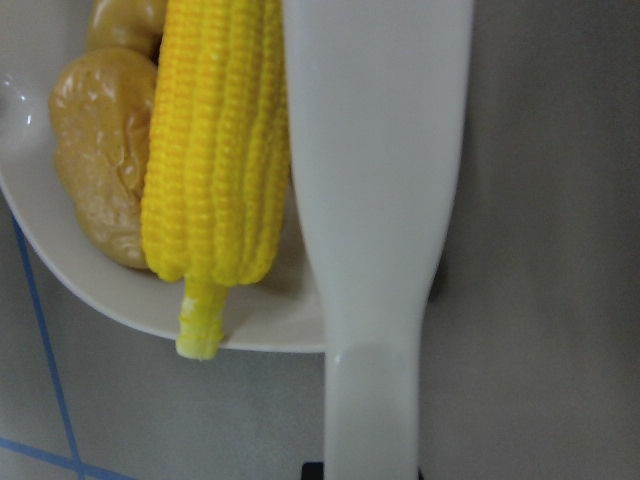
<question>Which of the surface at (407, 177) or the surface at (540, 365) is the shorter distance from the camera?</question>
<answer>The surface at (407, 177)</answer>
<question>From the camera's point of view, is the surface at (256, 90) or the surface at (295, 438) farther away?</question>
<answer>The surface at (295, 438)</answer>
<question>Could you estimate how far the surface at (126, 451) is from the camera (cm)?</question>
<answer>Approximately 31.9 centimeters</answer>
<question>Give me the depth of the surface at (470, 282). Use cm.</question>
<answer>Approximately 17.3 centimeters</answer>
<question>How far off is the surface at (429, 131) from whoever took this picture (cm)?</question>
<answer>Approximately 9.7 centimeters</answer>
